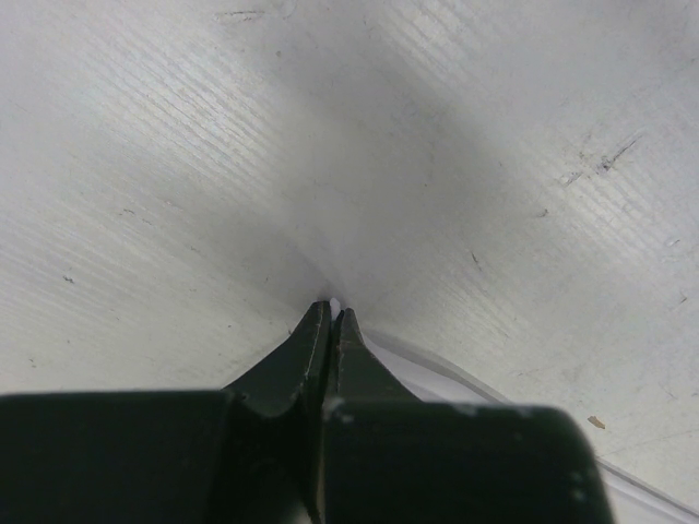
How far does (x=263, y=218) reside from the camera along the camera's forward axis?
0.430 feet

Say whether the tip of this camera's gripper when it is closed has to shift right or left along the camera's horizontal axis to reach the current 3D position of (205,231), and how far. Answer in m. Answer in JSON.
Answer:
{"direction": "left", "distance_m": 0.039}

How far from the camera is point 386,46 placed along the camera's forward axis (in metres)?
0.106

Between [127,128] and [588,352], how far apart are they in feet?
0.574

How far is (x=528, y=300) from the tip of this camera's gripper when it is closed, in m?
0.069

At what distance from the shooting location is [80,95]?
0.111 meters

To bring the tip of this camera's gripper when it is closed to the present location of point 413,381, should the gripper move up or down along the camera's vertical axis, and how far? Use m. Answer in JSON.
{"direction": "down", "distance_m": 0.029}

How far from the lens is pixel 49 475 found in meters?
0.030

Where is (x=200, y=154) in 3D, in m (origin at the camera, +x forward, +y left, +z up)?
(0.120, 0.041, 0.032)

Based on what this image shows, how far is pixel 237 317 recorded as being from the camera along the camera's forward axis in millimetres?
152

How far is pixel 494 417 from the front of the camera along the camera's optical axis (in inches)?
1.26

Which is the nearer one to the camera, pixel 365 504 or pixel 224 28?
pixel 365 504

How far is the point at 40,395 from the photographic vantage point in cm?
3.4

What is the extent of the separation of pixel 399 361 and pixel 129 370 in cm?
10.4

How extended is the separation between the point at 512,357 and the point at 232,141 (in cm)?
12.7

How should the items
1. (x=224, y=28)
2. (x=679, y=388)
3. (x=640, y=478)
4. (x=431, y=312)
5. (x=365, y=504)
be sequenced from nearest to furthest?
(x=365, y=504) < (x=224, y=28) < (x=431, y=312) < (x=679, y=388) < (x=640, y=478)

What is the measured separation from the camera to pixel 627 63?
0.109 meters

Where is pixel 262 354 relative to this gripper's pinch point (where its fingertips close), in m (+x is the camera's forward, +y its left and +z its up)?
(0.012, 0.027, -0.016)

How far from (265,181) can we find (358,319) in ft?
0.194

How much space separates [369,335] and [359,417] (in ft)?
0.415

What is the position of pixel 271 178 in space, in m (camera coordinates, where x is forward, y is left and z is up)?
(0.124, 0.022, 0.026)

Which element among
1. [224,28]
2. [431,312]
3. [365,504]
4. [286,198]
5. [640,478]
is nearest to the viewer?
[365,504]

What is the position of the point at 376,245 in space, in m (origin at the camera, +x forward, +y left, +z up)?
(0.137, -0.009, 0.007)

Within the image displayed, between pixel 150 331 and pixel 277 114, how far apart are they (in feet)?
0.302

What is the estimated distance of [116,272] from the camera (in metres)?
0.141

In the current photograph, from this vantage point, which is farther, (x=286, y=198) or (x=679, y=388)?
(x=679, y=388)
